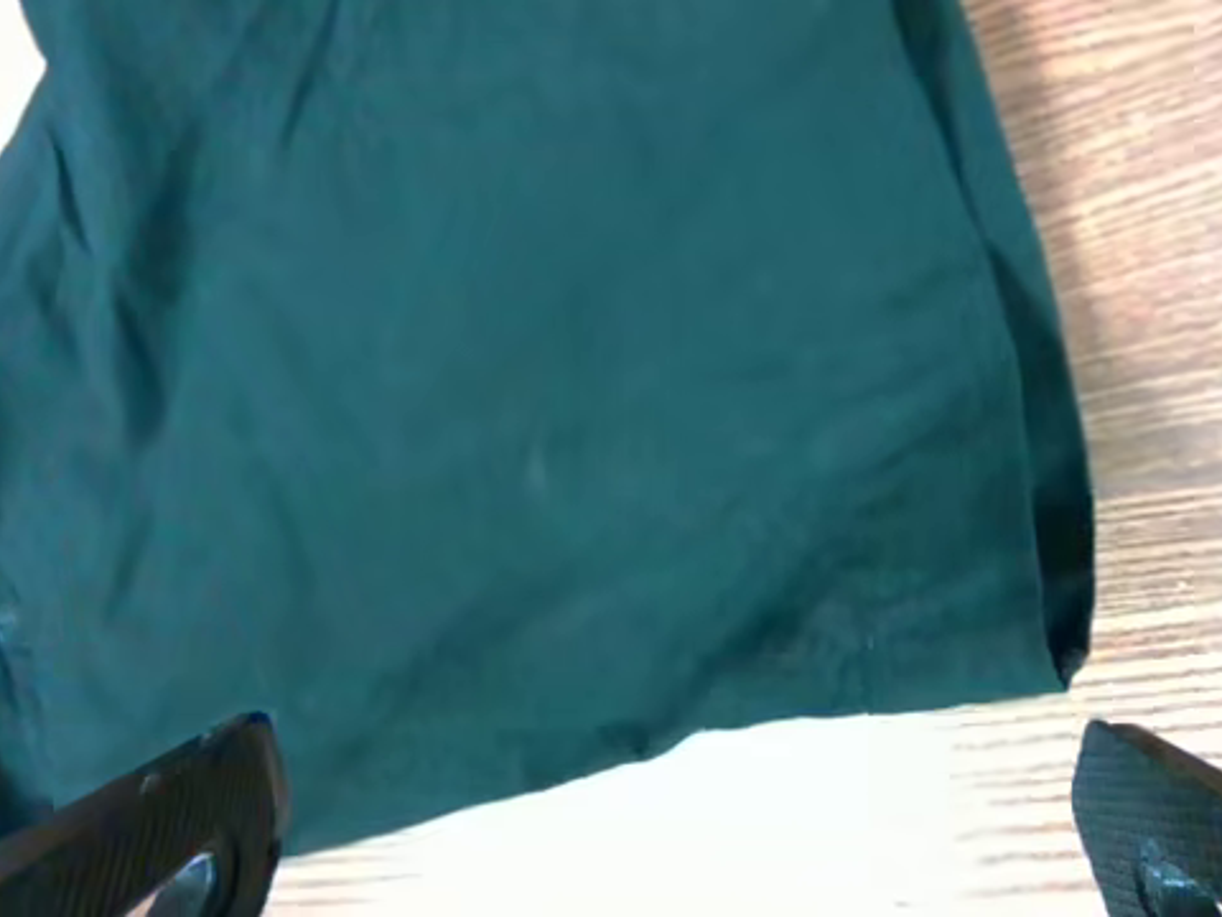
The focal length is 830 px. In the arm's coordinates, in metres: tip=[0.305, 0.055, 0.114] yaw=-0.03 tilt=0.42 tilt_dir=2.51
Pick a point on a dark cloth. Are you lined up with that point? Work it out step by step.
Dark cloth: pixel (487, 419)
Where the gripper would land: (869, 508)
Offset right in the picture ≈ -0.111 m
Offset up in the picture ≈ 0.017 m
Picture right, in the arm's axes = (cos(yaw), sin(yaw)) = (cos(-0.03), sin(-0.03)) = (1.000, -0.030)
Picture up, in the arm's axes = (-sin(yaw), cos(yaw)) = (0.030, 1.000)
Move = offset right × picture right + offset up × picture up = -0.111 × (1.000, -0.030) + 0.017 × (0.030, 1.000) = (-0.110, 0.020) m
New position = tip + move = (0.305, 0.055) + (-0.110, 0.020) = (0.195, 0.075) m
Length of the move = √((-0.110)² + 0.020²) = 0.112 m
Lined up (within 0.02 m)? 0.112 ≥ 0.02, so no
